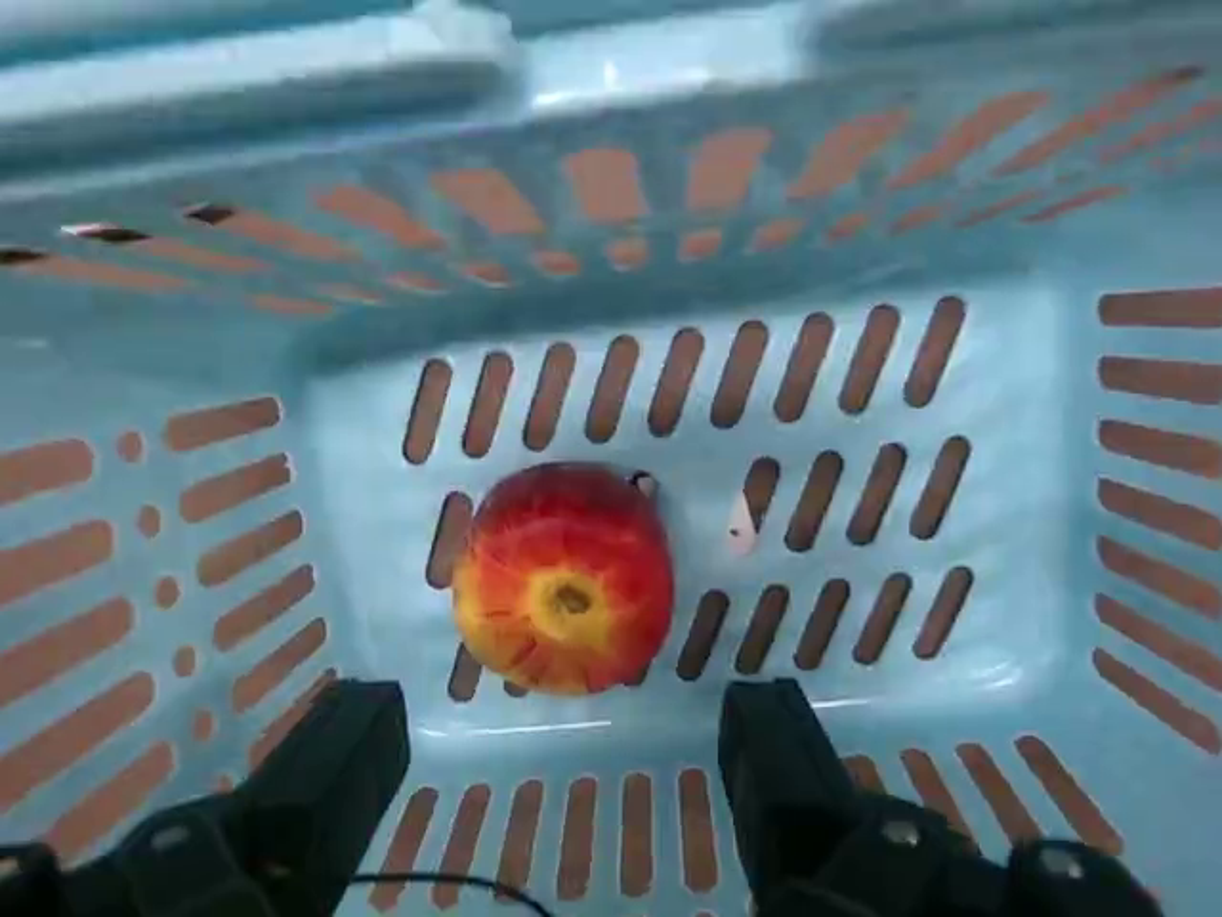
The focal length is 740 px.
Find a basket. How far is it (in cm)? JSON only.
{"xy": [854, 272], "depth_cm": 24.2}
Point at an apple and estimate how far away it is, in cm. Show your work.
Position in the image: (562, 568)
Opposite edges: (563, 465), (563, 692)
Span in pixels = 692 − 465 = 227 px
Actual span ≈ 6.7 cm
Distance from the camera = focal length × actual span ÷ span in pixels = 740 × 6.7 ÷ 227 = 21.8 cm
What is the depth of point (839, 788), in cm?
10.1
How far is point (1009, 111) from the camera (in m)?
0.108
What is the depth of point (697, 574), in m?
0.267
